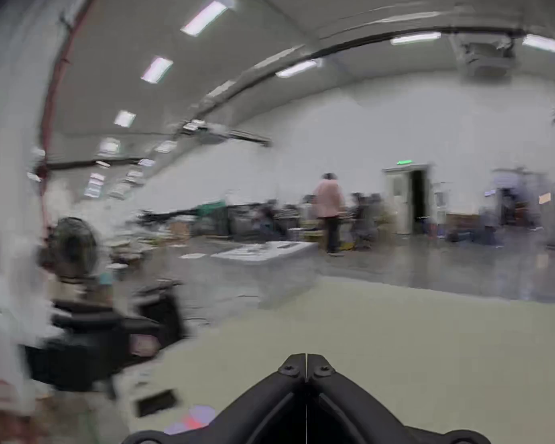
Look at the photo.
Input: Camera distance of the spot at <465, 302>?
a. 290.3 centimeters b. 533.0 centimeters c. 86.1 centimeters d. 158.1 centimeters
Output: c
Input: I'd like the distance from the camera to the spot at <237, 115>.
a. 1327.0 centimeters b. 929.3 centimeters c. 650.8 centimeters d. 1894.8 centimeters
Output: b
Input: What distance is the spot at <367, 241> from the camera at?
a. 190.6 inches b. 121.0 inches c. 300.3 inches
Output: a
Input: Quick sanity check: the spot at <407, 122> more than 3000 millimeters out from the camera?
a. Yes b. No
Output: a
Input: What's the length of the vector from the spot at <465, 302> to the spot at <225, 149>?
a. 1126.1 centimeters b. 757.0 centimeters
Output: a
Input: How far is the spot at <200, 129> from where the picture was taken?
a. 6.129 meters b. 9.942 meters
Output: a
